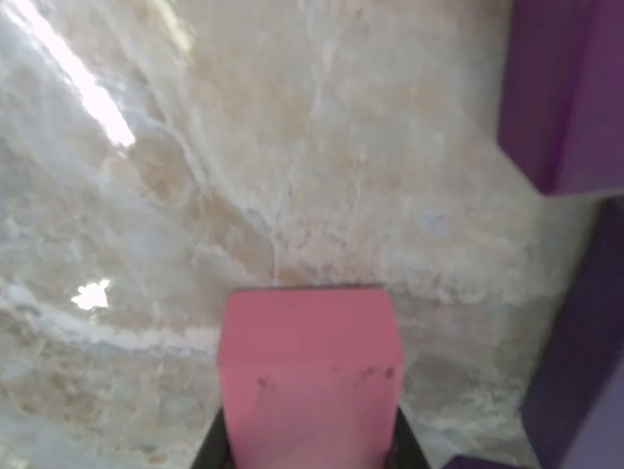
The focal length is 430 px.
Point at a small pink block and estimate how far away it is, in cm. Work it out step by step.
Pixel: (309, 350)
Opposite edges: (225, 420), (394, 416)
Size in the image = sqrt((394 - 225)**2 + (420 - 416)**2) = 169 px
True size ~ 2.8 cm
Depth = focal length * true size / size in the image = 430 * 2.8 / 169 = 7.1 cm
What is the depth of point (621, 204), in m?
0.070
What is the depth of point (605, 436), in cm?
8.1
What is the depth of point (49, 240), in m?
0.070
